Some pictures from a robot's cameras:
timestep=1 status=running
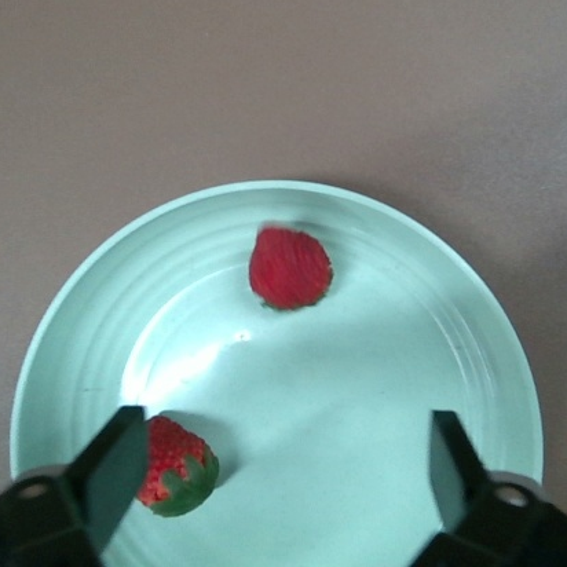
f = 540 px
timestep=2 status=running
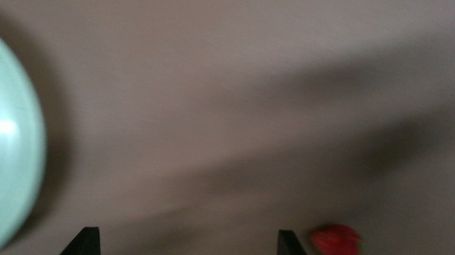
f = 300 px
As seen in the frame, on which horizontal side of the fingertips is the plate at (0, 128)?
left
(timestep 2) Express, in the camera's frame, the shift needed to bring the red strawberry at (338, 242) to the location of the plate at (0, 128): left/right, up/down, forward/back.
left: 9.8 inches / up: 3.5 inches / back: 0.9 inches
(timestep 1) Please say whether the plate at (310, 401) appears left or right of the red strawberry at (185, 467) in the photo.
right
